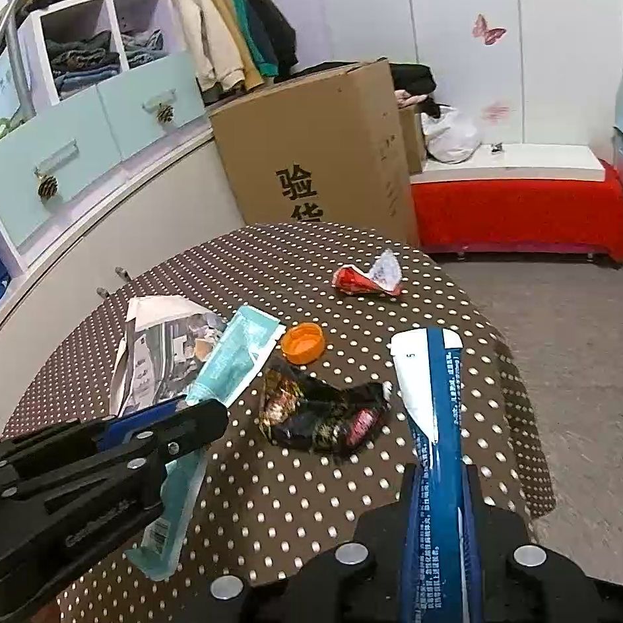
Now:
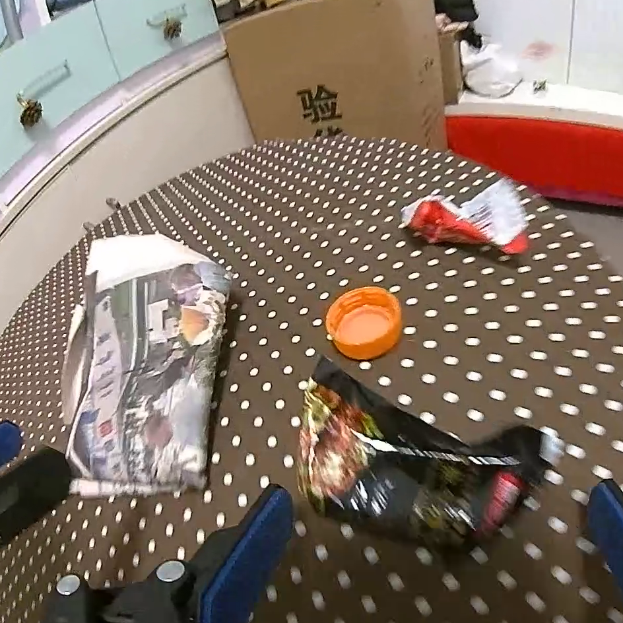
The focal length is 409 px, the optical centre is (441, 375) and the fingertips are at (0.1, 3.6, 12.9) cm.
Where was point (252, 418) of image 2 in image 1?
[237, 401]
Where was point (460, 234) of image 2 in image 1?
[366, 288]
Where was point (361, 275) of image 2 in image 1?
[305, 318]
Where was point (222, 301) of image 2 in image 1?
[220, 335]
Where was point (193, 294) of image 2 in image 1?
[202, 332]
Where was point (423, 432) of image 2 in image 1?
[324, 390]
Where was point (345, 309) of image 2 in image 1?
[293, 337]
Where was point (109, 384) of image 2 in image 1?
[145, 389]
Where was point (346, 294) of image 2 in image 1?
[293, 328]
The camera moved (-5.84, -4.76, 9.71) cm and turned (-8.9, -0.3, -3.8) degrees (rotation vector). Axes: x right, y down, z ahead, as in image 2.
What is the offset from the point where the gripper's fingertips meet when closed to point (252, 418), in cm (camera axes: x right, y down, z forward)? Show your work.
In image 1: (237, 401)
Lens distortion: noticeable, but triangulation still works here
Without the rotation = (237, 401) rotated by (8.9, 0.3, 3.8) degrees = (240, 324)
Shift in y = 324 - 418 = -94 px
Pixels from centre = 324 - 375 = -51 px
Depth = (focal length * move down - pixels from centre * move ahead) / shift = (409 * (-4.76) - (-51) * 9.71) / (-94) = (-1946.84 - (-495.21)) / (-94) = -1451.63 / (-94) = 15.4 cm
Right of the camera ≈ -7.7 cm
Down from the camera ≈ 1.8 cm
From the fingertips = (right, down, depth) - fingertips = (-7.7, 1.8, 15.4) - (0.1, 3.6, 12.9) = (-7.8, -1.8, 2.5) cm
Between the fingers? no
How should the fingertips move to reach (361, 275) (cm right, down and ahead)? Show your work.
In image 1: (305, 318)
Lens distortion: too large to triangulate
Depth ≈ 18.9 cm
Right of the camera ≈ -3.9 cm
Down from the camera ≈ -4.8 cm
From the fingertips = (right, down, depth) - fingertips = (-3.9, -4.8, 18.9) - (0.1, 3.6, 12.9) = (-4.0, -8.4, 6.0) cm
Between the fingers? no
